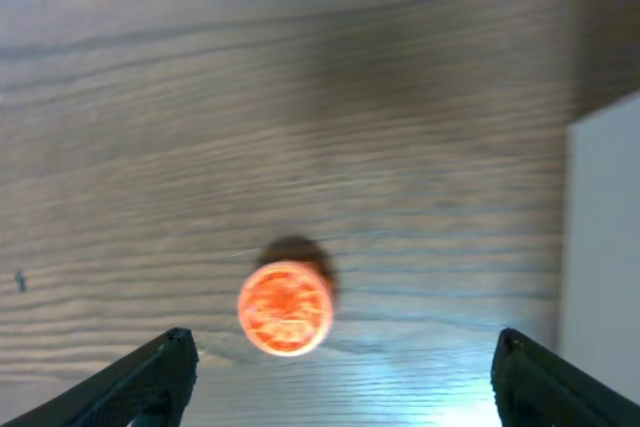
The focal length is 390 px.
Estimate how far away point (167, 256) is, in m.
0.249
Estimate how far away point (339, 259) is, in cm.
22.6
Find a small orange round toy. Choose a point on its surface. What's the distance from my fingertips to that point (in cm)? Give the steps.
Where the fingertips would meet: at (332, 350), depth ≈ 9.5 cm
Small orange round toy: at (285, 308), depth ≈ 20.8 cm
Forward = object depth - fingertip depth = 20.8 - 9.5 = 11.3 cm
Right of the fingertips ≈ -2.7 cm
Down from the fingertips ≈ 1.8 cm
Total distance = sqrt(forward^2 + right^2 + down^2) = sqrt(11.3^2 + (-2.7)^2 + 1.8^2) = 11.8 cm
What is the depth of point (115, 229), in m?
0.255
